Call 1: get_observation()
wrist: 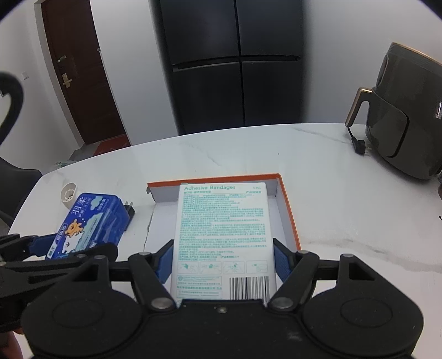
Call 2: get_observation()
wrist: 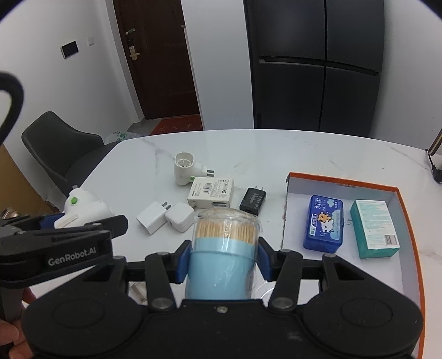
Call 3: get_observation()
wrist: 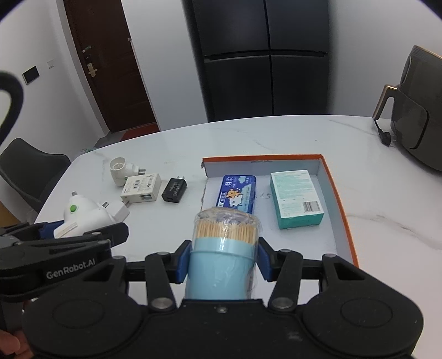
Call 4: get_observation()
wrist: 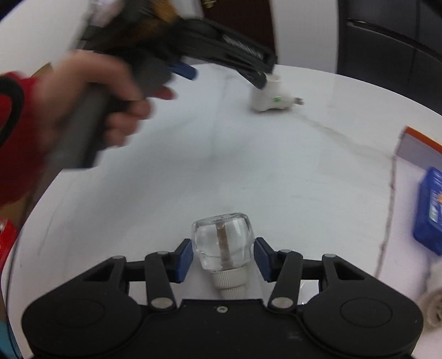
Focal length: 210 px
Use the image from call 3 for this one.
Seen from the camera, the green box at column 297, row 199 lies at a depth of thirty-one centimetres.
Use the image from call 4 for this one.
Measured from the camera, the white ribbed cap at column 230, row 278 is twelve centimetres away.
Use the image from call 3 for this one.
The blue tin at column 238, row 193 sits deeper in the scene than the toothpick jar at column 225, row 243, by twenty-two centimetres.
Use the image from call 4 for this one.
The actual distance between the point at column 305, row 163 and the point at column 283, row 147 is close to four centimetres.
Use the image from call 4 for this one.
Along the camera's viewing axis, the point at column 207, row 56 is fourteen centimetres out.
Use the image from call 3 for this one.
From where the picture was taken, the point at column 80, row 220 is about fifteen centimetres away.
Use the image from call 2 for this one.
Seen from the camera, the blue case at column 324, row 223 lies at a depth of twenty-eight centimetres.
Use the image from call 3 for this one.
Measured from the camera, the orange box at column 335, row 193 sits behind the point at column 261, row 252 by eighteen centimetres.
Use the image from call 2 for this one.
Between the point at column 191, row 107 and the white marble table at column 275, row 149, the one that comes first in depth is the white marble table at column 275, row 149.
